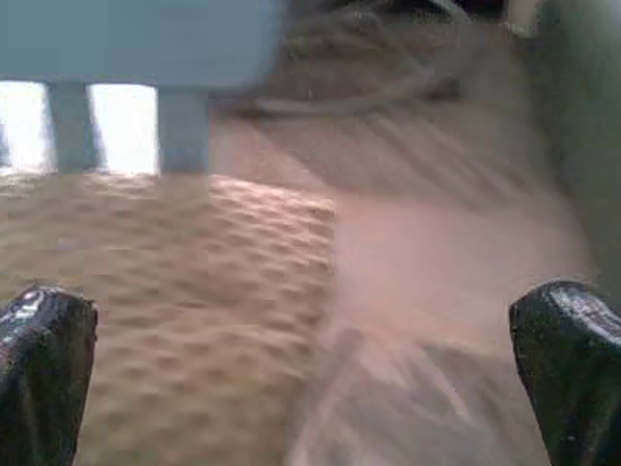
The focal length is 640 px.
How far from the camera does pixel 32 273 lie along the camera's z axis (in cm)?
38.8

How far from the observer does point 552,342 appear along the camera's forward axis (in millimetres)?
91

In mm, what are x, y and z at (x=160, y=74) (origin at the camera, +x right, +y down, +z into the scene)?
(-115, -121, 493)

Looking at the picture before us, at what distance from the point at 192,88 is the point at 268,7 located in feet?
0.282

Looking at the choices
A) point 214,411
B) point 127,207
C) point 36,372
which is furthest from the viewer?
point 127,207

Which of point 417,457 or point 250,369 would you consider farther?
point 417,457

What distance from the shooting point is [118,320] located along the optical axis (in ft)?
1.200

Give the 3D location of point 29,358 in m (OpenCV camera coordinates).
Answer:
(-0.033, 0.014, 0.072)

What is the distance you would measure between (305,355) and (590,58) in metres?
0.718

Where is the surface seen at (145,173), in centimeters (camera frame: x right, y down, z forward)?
(-13.0, -4.7, 50.2)

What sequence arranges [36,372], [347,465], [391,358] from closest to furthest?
[36,372]
[347,465]
[391,358]

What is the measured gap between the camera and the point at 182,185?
0.486 m

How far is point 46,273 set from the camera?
1.275 feet

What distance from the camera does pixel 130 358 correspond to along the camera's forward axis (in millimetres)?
344

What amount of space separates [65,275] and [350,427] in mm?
508

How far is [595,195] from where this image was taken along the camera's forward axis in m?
0.900

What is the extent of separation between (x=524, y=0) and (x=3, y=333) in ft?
3.987

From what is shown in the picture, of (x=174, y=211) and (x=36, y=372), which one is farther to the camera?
(x=174, y=211)

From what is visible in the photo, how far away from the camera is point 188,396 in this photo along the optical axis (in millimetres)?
330

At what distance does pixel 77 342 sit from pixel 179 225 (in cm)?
35.8

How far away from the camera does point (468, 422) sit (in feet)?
2.666

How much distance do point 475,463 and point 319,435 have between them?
0.618 ft

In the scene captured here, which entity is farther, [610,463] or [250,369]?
[250,369]
